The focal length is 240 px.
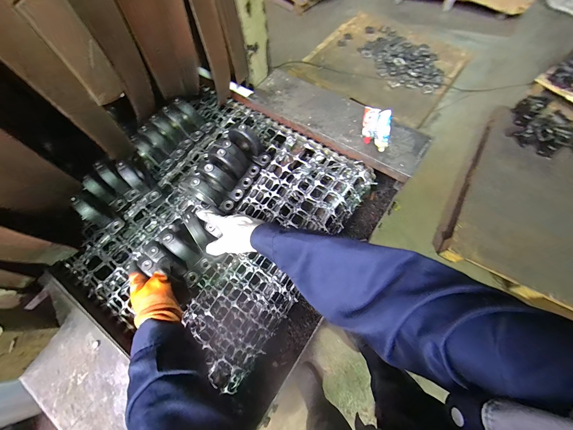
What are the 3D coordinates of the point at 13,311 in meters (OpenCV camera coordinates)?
(-0.493, 0.174, 0.435)

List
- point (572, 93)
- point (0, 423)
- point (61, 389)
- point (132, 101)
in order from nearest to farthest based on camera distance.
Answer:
1. point (61, 389)
2. point (132, 101)
3. point (0, 423)
4. point (572, 93)

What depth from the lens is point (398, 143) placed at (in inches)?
23.56

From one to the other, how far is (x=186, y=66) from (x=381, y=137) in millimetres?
497

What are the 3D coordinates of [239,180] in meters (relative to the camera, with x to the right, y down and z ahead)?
(-0.123, -0.090, 0.623)

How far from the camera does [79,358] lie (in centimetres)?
43.6

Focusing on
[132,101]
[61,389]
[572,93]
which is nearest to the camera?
[61,389]

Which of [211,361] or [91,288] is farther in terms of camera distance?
[91,288]

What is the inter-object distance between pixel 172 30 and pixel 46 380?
0.682m

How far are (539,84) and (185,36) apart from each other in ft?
7.318

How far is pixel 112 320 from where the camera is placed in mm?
511

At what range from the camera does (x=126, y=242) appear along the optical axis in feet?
1.889

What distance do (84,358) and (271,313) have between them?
13.62 inches

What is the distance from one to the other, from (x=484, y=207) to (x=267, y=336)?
1.353 metres

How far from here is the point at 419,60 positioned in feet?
6.152

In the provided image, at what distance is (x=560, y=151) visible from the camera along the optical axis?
126.9 centimetres

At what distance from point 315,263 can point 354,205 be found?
366mm

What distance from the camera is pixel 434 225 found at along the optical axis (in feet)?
4.650

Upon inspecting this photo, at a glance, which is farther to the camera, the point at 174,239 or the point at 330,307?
the point at 174,239

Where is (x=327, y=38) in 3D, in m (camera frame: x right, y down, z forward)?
(0.370, -1.600, 2.187)

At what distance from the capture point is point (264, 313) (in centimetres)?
51.9

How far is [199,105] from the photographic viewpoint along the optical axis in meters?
0.744

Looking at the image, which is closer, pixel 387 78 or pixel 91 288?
pixel 91 288
